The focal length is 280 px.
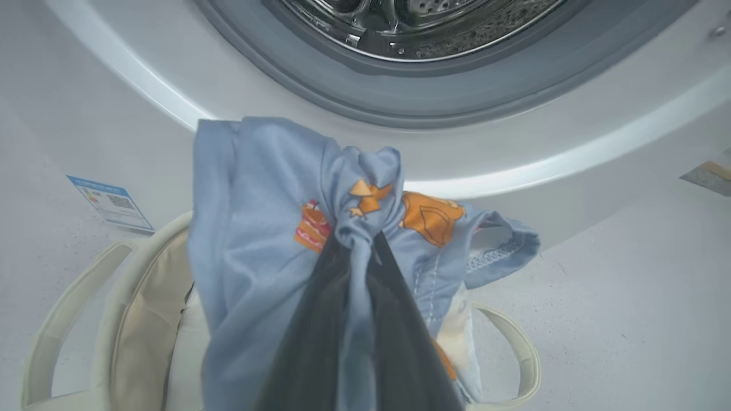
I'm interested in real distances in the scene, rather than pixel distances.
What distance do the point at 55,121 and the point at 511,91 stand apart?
0.399 metres

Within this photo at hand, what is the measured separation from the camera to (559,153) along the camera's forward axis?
0.256m

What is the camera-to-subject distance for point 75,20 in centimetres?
17.5

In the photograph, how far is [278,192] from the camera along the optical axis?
9.7 centimetres

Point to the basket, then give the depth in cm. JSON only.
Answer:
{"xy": [143, 297], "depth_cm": 23.8}

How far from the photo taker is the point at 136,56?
20.5 centimetres

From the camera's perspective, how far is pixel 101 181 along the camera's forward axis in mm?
323

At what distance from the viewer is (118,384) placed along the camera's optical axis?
0.640ft

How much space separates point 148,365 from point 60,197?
39.8 cm

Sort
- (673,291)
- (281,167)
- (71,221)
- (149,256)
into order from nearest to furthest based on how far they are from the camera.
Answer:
(281,167) < (149,256) < (71,221) < (673,291)

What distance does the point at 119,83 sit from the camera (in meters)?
0.206

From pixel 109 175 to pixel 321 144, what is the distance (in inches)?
13.38

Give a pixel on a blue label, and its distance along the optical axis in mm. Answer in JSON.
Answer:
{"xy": [111, 202], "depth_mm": 365}

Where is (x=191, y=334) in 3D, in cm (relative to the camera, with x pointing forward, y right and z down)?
(29.9, -18.2, 14.5)

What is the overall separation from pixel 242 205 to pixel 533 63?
0.771 ft

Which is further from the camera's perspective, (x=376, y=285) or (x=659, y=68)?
(x=659, y=68)

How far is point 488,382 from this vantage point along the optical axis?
47.2 centimetres

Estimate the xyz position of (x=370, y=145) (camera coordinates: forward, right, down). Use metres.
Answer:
(0.268, 0.008, -0.050)

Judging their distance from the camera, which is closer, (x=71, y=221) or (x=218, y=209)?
(x=218, y=209)
